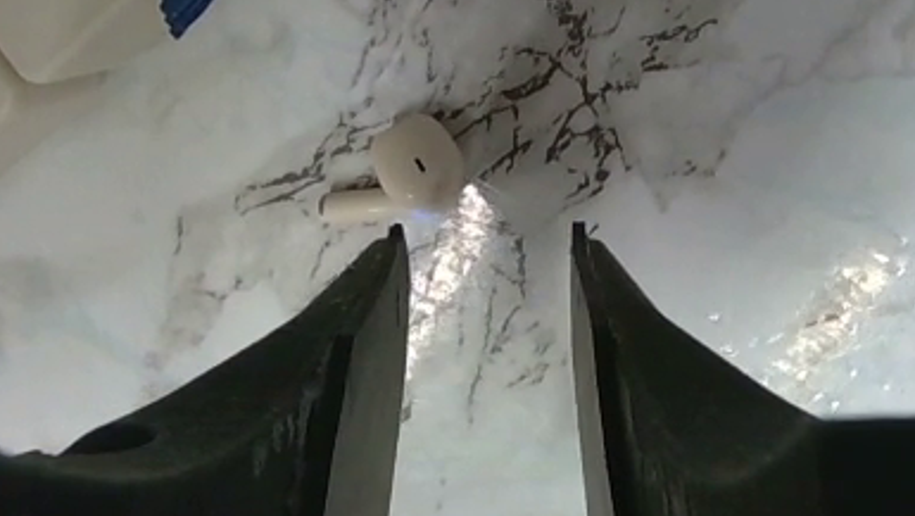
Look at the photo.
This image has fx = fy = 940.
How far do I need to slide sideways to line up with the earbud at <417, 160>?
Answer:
Left by 0.013 metres.
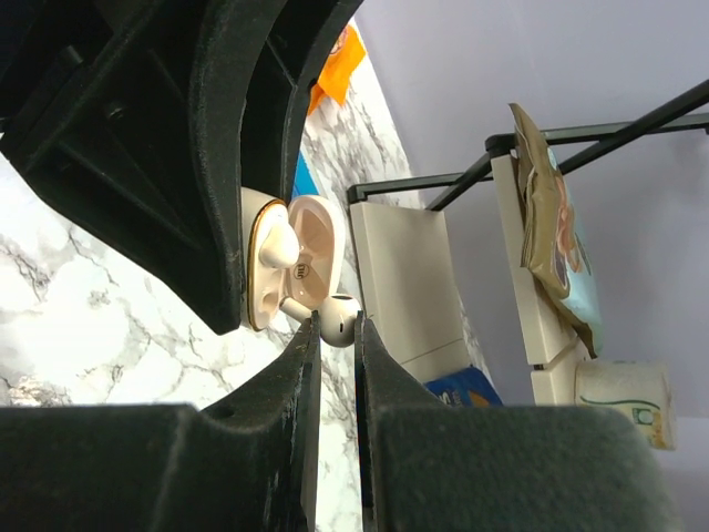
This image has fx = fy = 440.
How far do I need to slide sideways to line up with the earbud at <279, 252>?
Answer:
Left by 0.019 metres.
